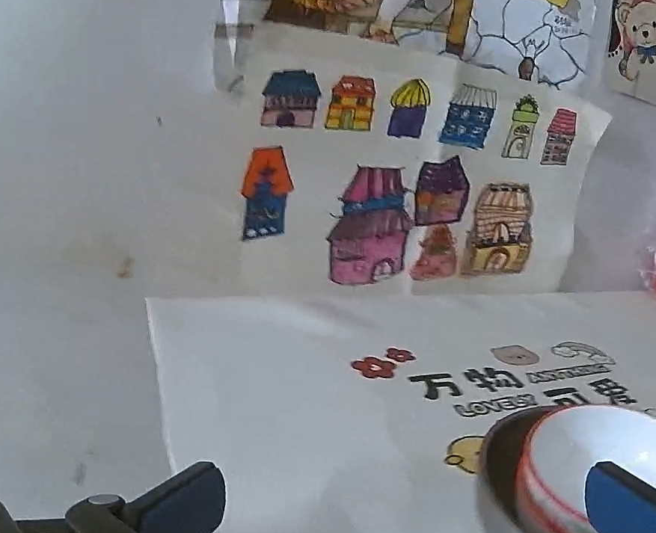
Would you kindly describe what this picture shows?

A gripper's dark fingertips reach in front of a white surface printed with Chinese characters and cartoons, with a white and red round object at the lower right and a sheet of colorful little house drawings on the wall behind.

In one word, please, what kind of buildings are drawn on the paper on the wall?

Houses

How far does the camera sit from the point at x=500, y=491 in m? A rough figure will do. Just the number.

0.20

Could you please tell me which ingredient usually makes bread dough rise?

Yeast

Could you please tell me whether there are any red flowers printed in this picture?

Yes, there are.

